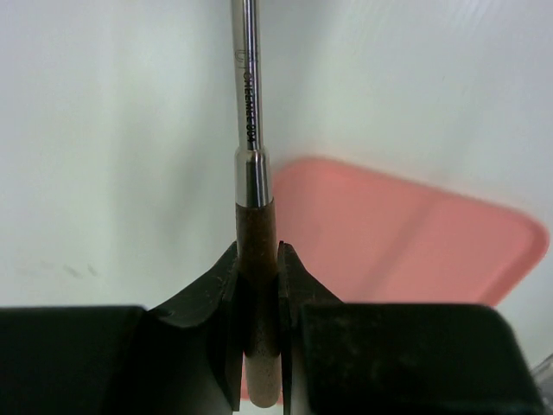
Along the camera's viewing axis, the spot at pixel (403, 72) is 193 mm out.
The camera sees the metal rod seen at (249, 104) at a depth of 86 mm.
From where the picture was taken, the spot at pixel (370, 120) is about 209 mm away.
